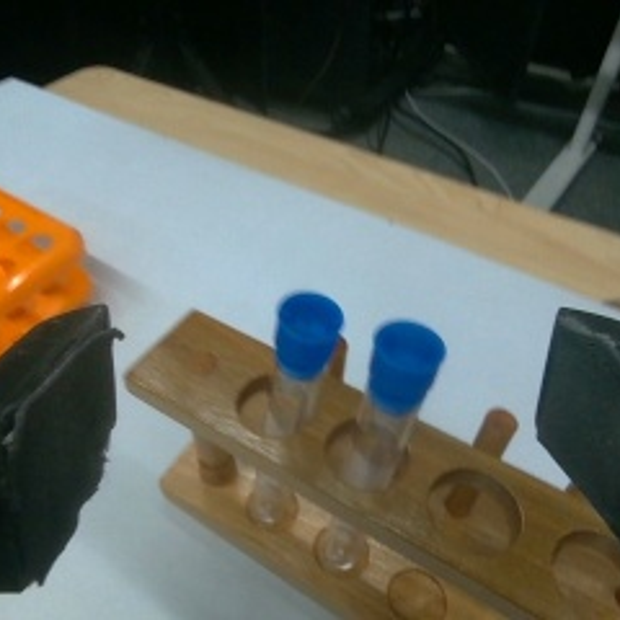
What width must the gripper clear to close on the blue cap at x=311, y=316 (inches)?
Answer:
approx. 0.5 in
